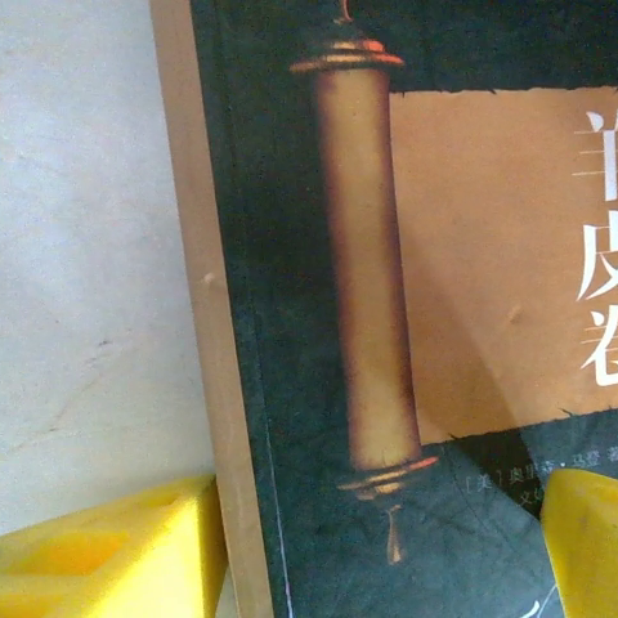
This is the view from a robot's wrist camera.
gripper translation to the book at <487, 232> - 1.7cm right; 4.6cm up; 1.4cm forward
